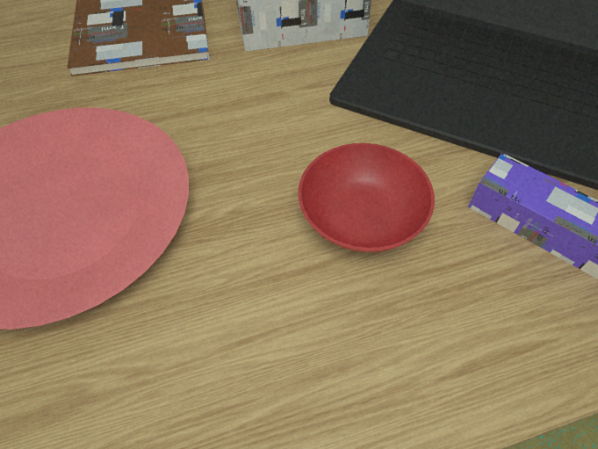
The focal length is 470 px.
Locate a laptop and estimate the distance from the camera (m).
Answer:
(520,64), 0.550 m

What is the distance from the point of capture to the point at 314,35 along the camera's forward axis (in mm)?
591

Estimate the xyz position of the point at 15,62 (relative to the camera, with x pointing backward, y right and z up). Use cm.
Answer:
(-58.6, -34.6, 19.7)

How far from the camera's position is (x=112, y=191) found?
1.520 ft

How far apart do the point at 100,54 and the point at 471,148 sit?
446mm

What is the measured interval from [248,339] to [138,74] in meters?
0.365

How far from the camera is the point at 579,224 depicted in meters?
0.390

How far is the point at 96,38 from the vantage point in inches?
23.31

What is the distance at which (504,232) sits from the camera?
432mm

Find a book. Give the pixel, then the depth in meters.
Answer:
[137, 18], 0.615 meters

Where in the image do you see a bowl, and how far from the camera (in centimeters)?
(366, 197), 45.4 centimeters

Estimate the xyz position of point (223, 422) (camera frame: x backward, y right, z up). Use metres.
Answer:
(-0.345, -0.055, -0.144)

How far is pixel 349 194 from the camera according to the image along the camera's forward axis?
0.456m

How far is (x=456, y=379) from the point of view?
358 millimetres

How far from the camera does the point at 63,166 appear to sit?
48.3 centimetres

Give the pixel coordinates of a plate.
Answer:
(63, 213)
